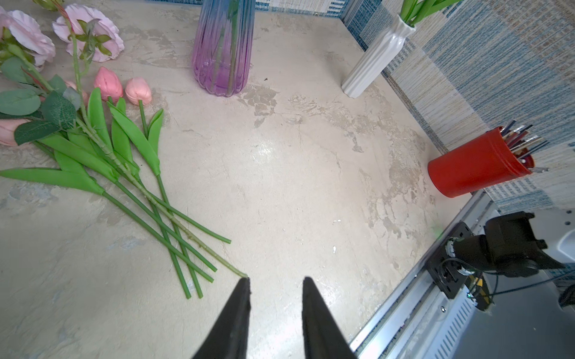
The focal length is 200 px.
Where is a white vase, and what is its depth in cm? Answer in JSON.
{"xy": [386, 46], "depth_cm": 43.9}
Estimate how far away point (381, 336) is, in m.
0.314
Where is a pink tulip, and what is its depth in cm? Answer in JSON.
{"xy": [138, 91], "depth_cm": 30.6}
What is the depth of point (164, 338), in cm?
22.5
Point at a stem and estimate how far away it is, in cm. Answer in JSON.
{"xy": [114, 201], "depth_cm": 25.6}
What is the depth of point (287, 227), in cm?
33.2
